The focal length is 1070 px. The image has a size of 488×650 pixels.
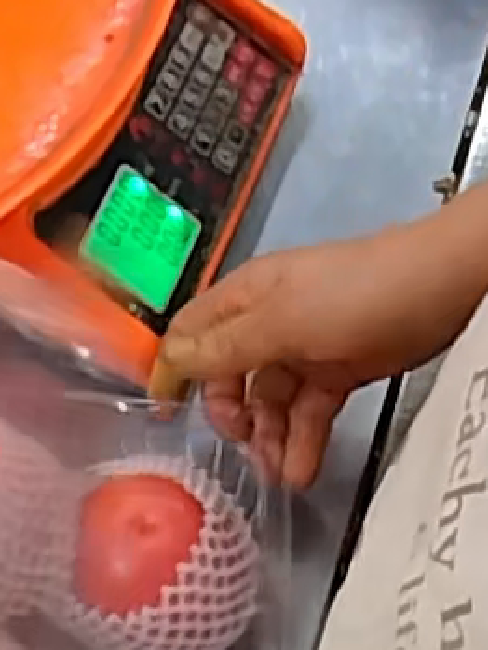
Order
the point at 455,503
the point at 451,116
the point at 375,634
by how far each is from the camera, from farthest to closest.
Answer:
the point at 451,116, the point at 375,634, the point at 455,503

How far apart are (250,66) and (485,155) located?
5.48 inches

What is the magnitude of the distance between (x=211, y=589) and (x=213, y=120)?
256 mm

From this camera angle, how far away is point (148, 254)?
536 millimetres

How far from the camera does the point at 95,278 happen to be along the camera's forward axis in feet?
1.64

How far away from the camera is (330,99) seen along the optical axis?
63.8 centimetres

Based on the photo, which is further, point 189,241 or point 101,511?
point 189,241

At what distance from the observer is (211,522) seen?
452 mm

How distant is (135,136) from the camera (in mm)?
543

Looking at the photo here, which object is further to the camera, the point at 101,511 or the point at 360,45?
the point at 360,45

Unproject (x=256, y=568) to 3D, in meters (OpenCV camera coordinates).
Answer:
(0.005, 0.103, 0.462)

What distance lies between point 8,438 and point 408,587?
0.756 ft

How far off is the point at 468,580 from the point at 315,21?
1.622 ft

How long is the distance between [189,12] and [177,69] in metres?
0.04

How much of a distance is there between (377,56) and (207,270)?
20.0cm

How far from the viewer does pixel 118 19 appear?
20.49 inches

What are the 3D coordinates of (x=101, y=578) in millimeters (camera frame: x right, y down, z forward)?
(-60, 106, 448)

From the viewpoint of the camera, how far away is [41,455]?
0.46 meters

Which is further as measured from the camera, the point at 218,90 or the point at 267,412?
the point at 218,90

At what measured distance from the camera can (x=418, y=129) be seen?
633 mm

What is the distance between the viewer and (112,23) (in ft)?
1.71

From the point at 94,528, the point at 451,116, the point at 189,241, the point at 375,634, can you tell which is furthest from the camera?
the point at 451,116

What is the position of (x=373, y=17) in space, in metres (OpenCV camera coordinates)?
(0.081, -0.193, 0.678)
